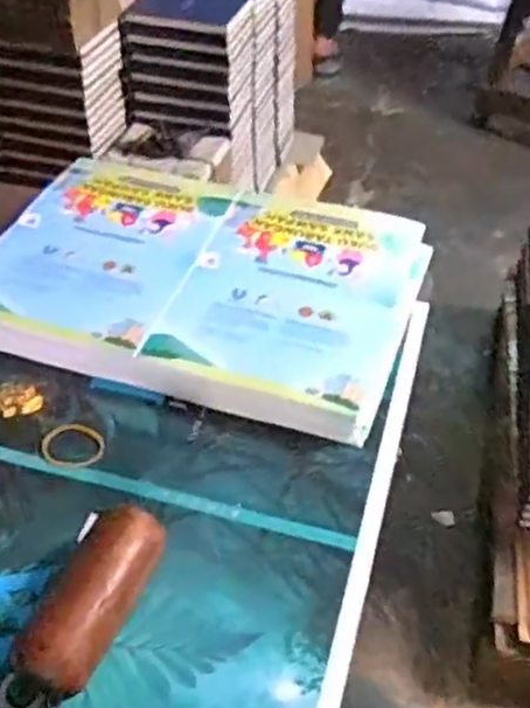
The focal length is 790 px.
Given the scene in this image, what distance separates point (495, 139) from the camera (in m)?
2.393

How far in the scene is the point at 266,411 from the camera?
52.2 cm

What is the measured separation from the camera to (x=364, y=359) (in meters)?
0.541

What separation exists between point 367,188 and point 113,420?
1965 millimetres

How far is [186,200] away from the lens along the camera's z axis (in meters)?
0.661

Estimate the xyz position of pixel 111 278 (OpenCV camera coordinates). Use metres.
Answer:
(-0.114, -0.055, 0.588)

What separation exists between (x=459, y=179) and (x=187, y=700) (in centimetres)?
219.6

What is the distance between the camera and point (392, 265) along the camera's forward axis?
615 mm

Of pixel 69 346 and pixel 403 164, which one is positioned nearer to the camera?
pixel 69 346

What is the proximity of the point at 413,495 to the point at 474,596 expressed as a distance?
0.811ft

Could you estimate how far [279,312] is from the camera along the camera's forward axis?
56.6 centimetres

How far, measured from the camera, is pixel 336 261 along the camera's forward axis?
612mm

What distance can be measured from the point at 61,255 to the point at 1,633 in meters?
0.291

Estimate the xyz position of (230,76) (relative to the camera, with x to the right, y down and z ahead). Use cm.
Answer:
(-6.9, -55.0, 160.4)

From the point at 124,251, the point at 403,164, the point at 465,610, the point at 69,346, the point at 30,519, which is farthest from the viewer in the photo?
the point at 403,164

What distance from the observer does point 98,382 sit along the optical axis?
55.2cm

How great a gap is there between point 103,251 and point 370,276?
20.5 centimetres

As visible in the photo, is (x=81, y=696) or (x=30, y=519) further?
(x=30, y=519)

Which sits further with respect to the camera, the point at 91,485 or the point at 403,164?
the point at 403,164

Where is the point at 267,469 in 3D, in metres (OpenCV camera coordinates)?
(0.002, 0.074, 0.504)

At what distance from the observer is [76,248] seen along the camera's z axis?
2.011ft

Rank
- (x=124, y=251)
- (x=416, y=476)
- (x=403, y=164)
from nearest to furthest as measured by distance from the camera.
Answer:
(x=124, y=251) → (x=416, y=476) → (x=403, y=164)

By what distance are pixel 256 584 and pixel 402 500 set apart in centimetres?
112.5
